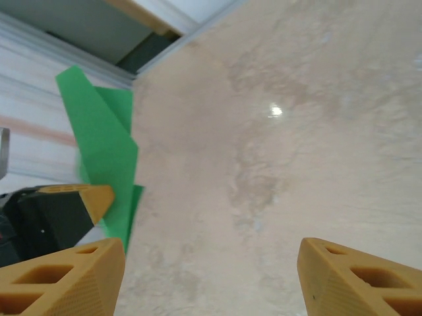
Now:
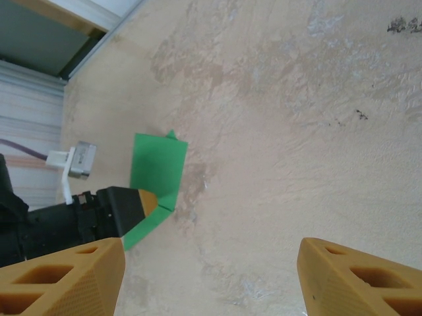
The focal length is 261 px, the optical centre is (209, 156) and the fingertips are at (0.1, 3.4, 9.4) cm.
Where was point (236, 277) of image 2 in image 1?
[298, 295]
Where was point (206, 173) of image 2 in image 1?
[276, 187]
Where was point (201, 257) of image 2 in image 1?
[261, 267]
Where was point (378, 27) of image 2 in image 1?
out of view
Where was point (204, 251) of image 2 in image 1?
[265, 262]
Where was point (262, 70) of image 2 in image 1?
[353, 97]
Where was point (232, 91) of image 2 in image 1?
[316, 113]
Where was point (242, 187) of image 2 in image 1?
[316, 208]
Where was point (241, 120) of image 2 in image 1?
[323, 142]
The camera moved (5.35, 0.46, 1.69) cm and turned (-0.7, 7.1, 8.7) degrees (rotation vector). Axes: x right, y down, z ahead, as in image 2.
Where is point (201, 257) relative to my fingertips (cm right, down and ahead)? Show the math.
Same point in image 1: (261, 267)
Lens distortion: small
Corrected for the turn = (261, 267) rotated by (0.7, -7.1, -8.7) degrees = (243, 255)
Parallax in x = 243 - 201 = 42 px
Pixels from centre = 243 - 209 = 34 px
Depth = (focal length · move right - pixels from centre · move ahead) / parallax = (261 · 5.35 - 34 · 1.69) / 42 = (1396.35 - 57.46) / 42 = 1338.89 / 42 = 31.9 cm
Right of the camera = (x - centre x) · depth / focal length = (201 - 209) · 31.9 / 261 = -1.0 cm
Down from the camera = (y - centre y) · depth / focal length = (257 - 156) · 31.9 / 261 = 12.3 cm
Offset = (right, down, depth) - fingertips = (-1.0, 12.3, 31.9) - (0.1, 3.4, 9.4) = (-1.1, 8.9, 22.5) cm
If I closed now, would that point be between the fingertips? no
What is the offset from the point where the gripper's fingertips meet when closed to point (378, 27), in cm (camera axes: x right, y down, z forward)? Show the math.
Same point in image 1: out of view, so can't triangulate
Depth ≈ 21.0 cm
Right of the camera ≈ 13.8 cm
Down from the camera ≈ -10.5 cm
Offset = (right, down, depth) - fingertips = (13.8, -10.5, 21.0) - (0.1, 3.4, 9.4) = (13.7, -13.9, 11.6) cm
If I closed now, would that point be between the fingertips? no
